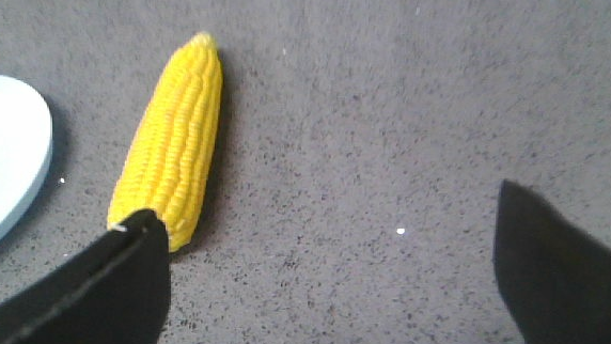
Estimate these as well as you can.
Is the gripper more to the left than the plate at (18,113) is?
no

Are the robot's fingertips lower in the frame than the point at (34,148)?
yes

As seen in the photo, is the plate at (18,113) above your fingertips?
yes

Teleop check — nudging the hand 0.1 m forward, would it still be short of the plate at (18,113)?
yes

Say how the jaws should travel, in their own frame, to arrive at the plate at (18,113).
left by 0.230 m; down by 0.077 m; forward by 0.263 m

